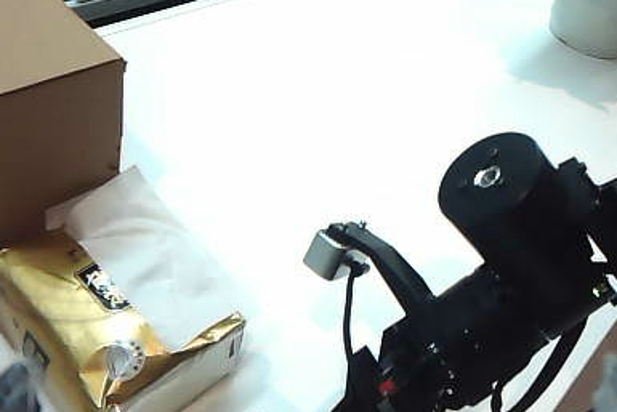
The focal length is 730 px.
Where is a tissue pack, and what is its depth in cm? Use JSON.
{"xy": [117, 385], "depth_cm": 40.8}
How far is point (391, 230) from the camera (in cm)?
64.2
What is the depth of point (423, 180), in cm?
70.6
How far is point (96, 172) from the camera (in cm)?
48.9
